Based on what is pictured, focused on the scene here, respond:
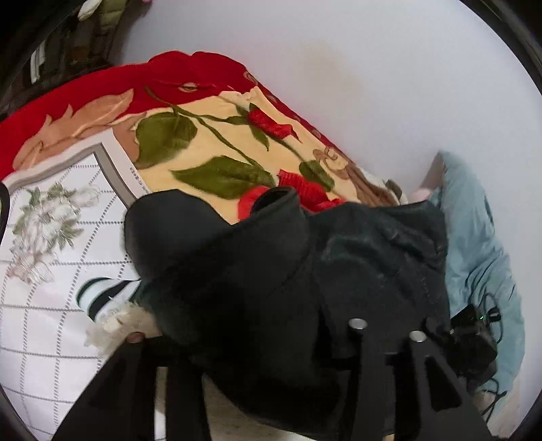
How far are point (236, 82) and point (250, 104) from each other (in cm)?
14.9

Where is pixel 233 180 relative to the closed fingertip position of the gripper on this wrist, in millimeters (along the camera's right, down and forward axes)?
(-63, -123, 228)

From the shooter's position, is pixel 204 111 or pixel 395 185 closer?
pixel 204 111

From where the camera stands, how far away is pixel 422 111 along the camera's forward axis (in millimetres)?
463

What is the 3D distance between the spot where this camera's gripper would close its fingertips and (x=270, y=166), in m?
0.363

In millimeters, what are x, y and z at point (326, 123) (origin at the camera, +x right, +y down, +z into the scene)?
(209, -386, 663)

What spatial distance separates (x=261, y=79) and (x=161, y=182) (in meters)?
0.639

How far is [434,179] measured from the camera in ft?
1.893

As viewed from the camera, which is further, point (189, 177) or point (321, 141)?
point (321, 141)

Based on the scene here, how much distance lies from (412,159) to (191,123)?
28.31 inches

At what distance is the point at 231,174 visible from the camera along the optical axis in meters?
0.364

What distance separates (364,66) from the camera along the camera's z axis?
1.534 ft

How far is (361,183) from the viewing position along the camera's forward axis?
645 millimetres

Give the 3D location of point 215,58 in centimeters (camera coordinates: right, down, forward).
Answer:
(-20.2, -65.0, 56.5)

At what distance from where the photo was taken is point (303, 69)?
1.848 ft

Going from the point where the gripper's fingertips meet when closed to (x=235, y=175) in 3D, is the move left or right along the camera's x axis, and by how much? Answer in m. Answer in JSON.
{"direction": "left", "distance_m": 0.061}

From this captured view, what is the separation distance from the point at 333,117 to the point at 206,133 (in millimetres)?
482

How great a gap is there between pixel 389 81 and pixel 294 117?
0.373 m

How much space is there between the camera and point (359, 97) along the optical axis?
0.548 metres

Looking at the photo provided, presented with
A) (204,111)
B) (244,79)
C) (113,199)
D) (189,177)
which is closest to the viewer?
(113,199)

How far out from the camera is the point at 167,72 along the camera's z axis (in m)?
0.427

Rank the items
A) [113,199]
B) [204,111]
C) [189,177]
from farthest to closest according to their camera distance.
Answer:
[204,111]
[189,177]
[113,199]

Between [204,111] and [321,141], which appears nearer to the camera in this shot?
[204,111]

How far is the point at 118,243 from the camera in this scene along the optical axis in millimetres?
196

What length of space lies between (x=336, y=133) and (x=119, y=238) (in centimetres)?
73.0

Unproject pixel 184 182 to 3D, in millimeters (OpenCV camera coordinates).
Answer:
(-134, -74, 301)
